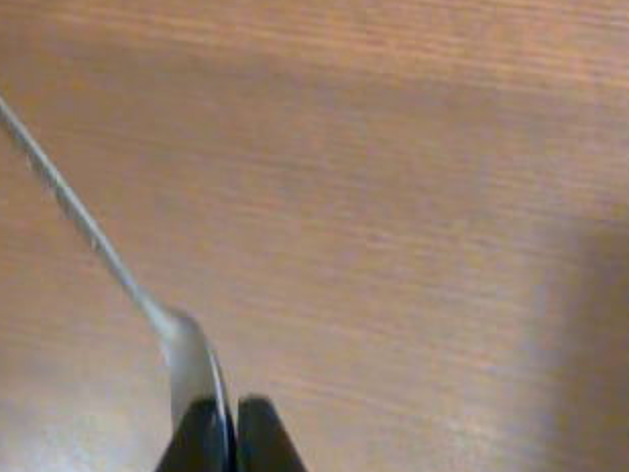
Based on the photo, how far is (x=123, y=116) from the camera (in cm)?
20.2

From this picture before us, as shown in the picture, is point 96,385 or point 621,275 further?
point 96,385

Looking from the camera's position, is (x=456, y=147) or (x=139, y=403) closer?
(x=456, y=147)

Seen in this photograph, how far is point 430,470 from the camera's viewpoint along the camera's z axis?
206mm

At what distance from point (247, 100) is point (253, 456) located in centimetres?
13.7

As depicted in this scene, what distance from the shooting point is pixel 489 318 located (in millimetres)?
195

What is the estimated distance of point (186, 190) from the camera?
203 millimetres

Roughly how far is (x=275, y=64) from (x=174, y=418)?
118 millimetres

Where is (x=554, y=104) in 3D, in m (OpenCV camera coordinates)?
(0.063, -0.035, 0.182)

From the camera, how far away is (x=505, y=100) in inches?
7.23

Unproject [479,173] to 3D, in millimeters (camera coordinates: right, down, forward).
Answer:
(45, -17, 188)

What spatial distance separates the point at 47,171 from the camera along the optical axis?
0.686 ft

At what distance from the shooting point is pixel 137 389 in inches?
8.55

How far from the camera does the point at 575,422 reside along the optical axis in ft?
0.644

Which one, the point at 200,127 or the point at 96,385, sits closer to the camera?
the point at 200,127

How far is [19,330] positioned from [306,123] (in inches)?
4.84

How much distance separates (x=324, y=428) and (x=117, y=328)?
0.242 ft

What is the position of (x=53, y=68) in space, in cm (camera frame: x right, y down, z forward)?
(-8.4, -5.4, 20.3)

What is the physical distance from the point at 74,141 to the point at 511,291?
14.0 centimetres

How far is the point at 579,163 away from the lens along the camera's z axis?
7.23 inches

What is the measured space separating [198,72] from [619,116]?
0.383 feet
